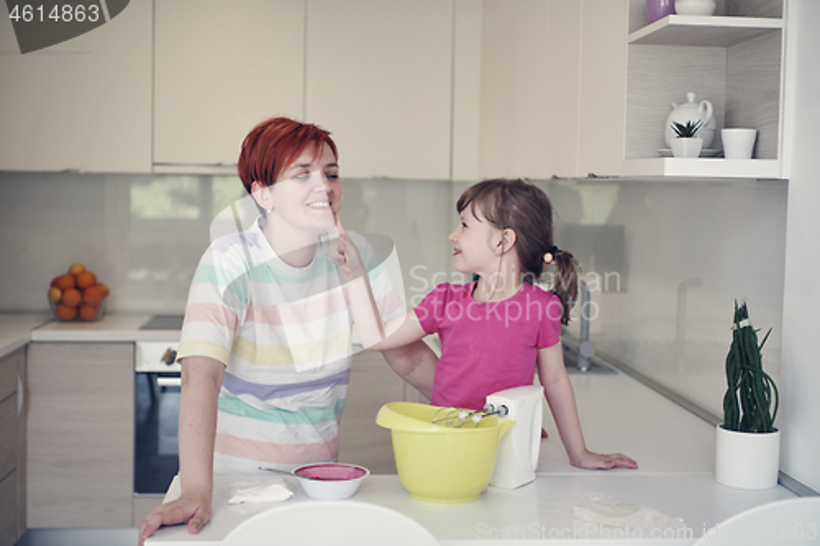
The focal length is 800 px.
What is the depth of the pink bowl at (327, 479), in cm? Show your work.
Edge pixels: (293, 474), (369, 474)
Real size ≈ 11.3 cm
Size in pixels = 369 − 293 = 76 px
Depth = focal length × real size / size in pixels = 800 × 11.3 / 76 = 118.9 cm
